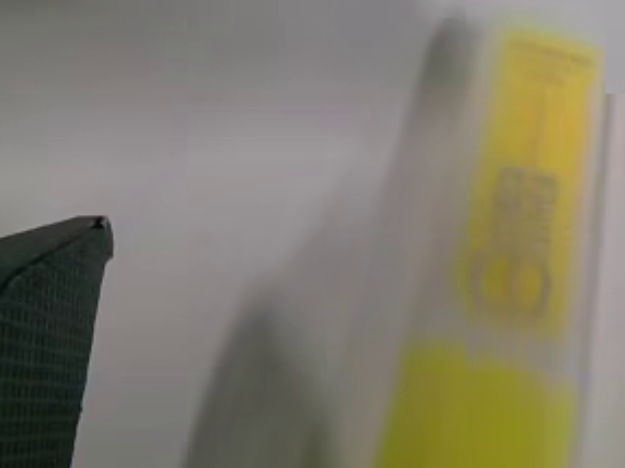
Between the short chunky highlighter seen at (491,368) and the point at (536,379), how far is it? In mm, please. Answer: 7
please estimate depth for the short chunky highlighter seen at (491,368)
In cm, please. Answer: 13.5
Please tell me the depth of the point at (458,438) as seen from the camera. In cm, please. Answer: 12.8
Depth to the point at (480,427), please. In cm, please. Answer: 12.9
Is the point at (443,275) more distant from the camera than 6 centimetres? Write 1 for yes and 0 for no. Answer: 1
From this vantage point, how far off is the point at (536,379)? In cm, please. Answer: 13.4
